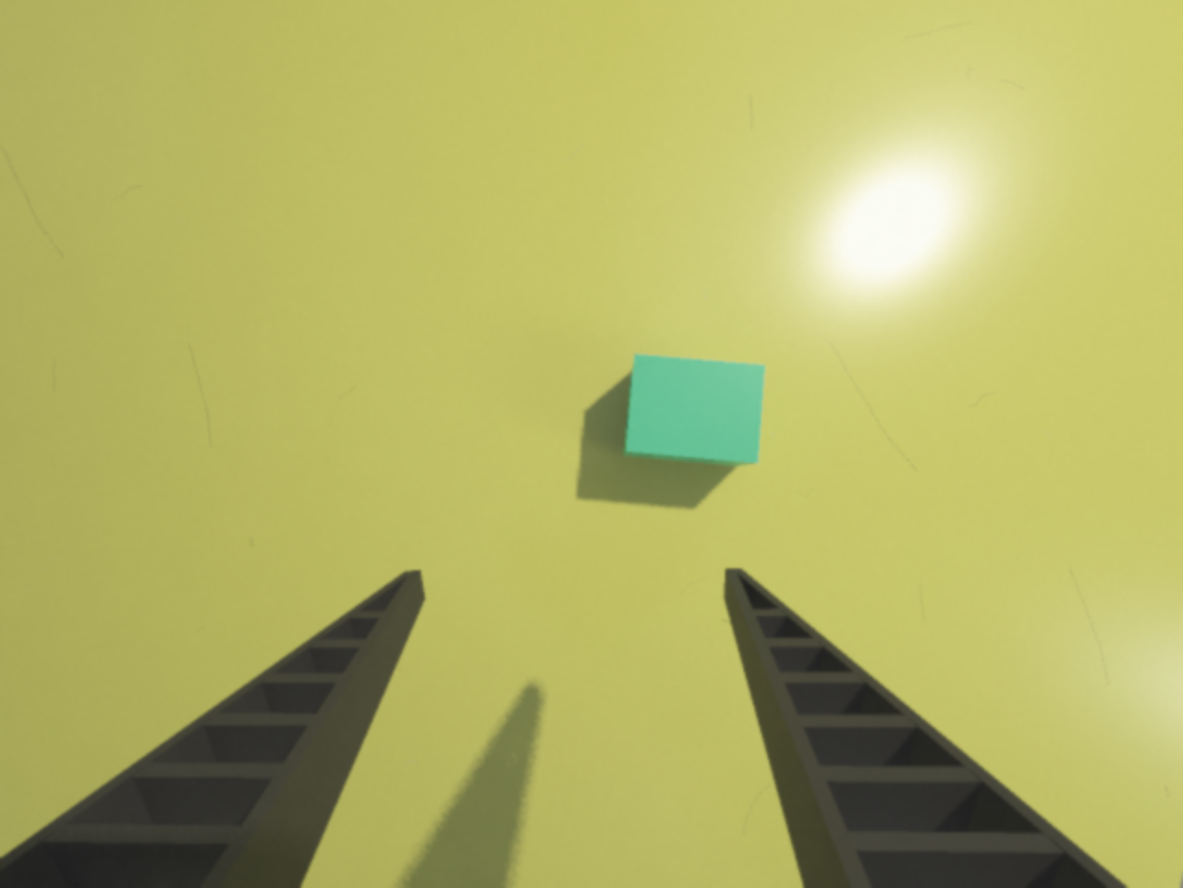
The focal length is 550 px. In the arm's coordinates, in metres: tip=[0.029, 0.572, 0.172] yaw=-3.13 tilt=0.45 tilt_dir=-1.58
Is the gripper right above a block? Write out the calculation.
Block: at (694, 409)
Spot straight below the gripper: (586, 544)
Offset right in the picture ≈ 0.040 m
Offset up in the picture ≈ 0.049 m
Picture right, in the arm's axes = (cos(yaw), sin(yaw)) = (cos(-3.13), sin(-3.13)) = (-1.000, -0.012)
Picture up, in the arm's axes = (-sin(yaw), cos(yaw)) = (0.012, -1.000)
Move = offset right * picture right + offset up * picture up = 0.040 * (-1.000, -0.012) + 0.049 * (0.012, -1.000) = (-0.039, -0.049) m
Goal = tip + move = (0.029, 0.572) + (-0.039, -0.049) = (-0.010, 0.523) m
Length of the move = sqrt((-0.039)^2 + (-0.049)^2) = 0.063 m
Lined up (within 0.02 m)? 0.063 >= 0.02, so no
